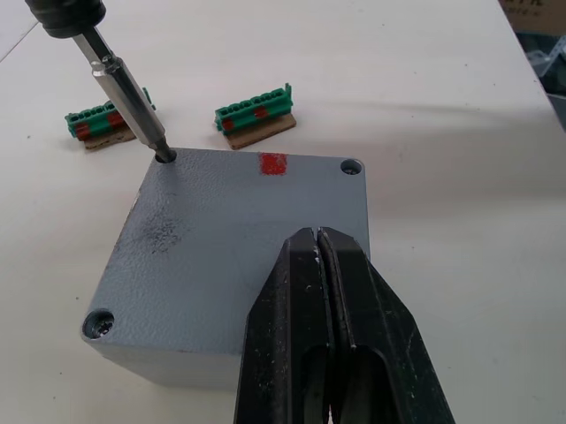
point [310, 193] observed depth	11 cm
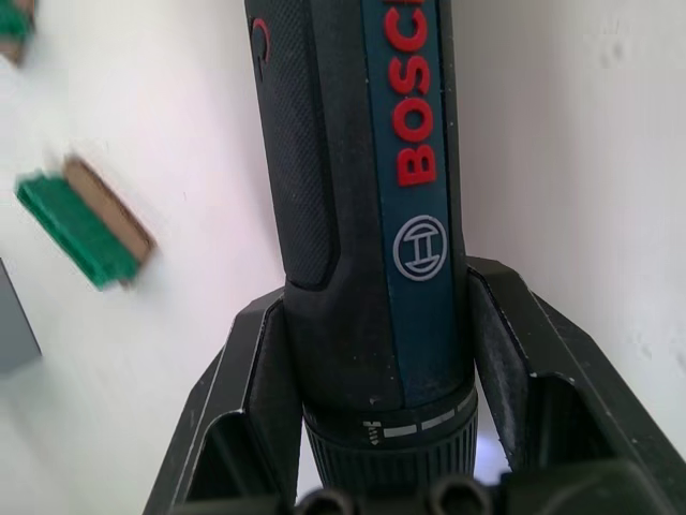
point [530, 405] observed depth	6 cm
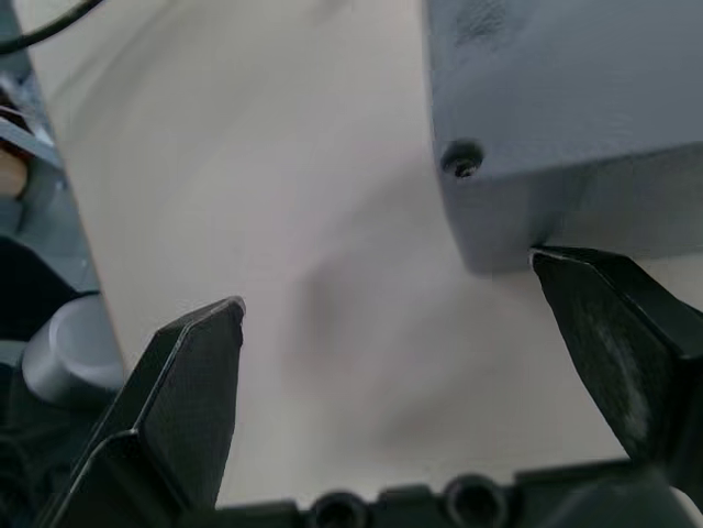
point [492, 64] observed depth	8 cm
